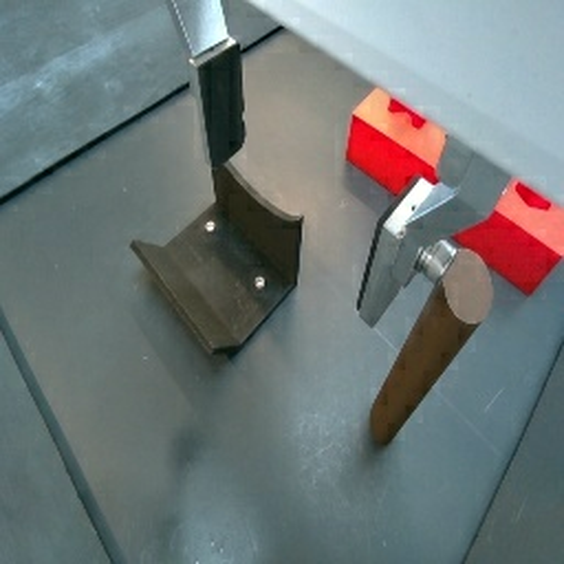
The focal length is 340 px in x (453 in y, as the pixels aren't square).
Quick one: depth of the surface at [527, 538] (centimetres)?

Depth: 22.7 centimetres.

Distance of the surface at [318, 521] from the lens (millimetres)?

Somewhere near 254 millimetres.

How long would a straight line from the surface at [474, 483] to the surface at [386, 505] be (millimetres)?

I get 73 millimetres.

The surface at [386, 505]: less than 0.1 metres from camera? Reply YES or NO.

NO

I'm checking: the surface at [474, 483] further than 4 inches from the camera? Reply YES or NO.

YES

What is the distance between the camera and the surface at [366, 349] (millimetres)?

It's roughly 315 millimetres from the lens.

